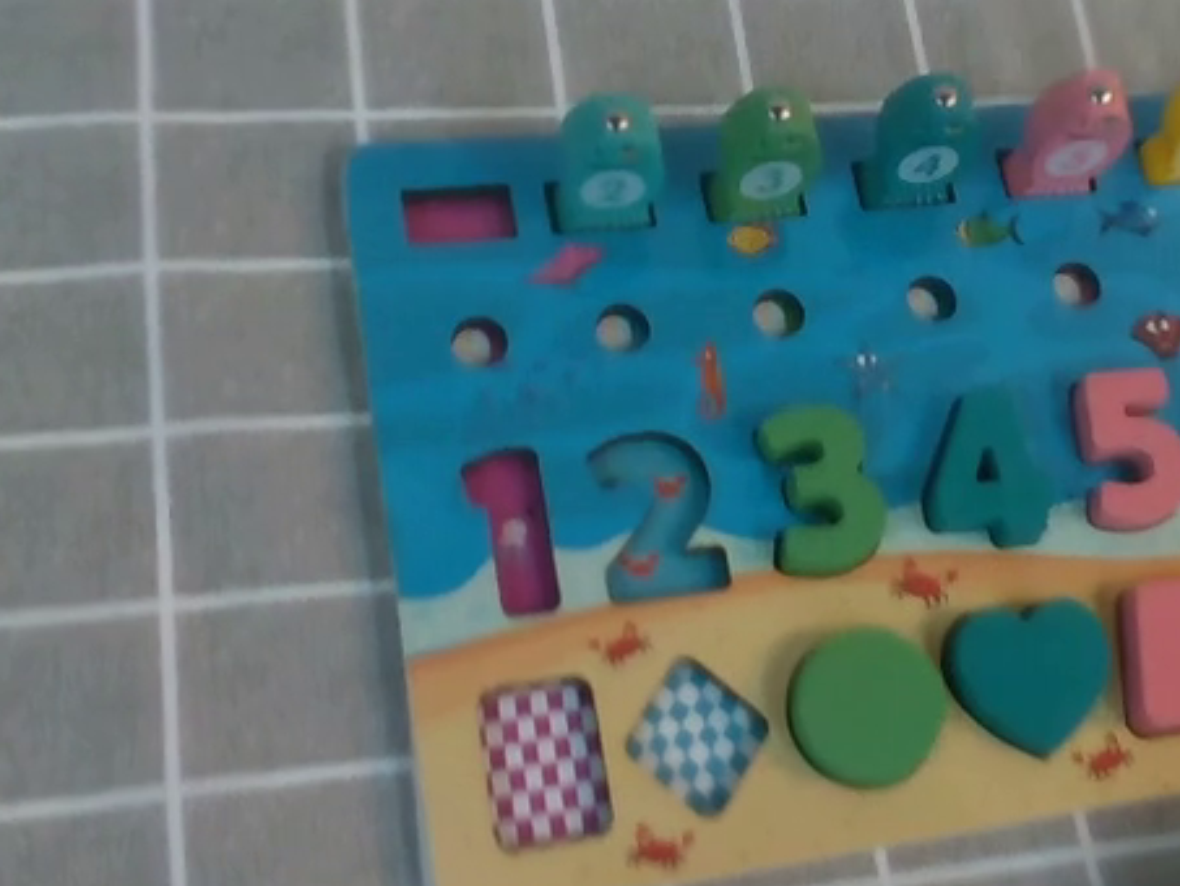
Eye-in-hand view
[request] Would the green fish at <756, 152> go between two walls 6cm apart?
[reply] Yes.
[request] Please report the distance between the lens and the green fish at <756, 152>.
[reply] The camera is separated from the green fish at <756, 152> by 0.36m.
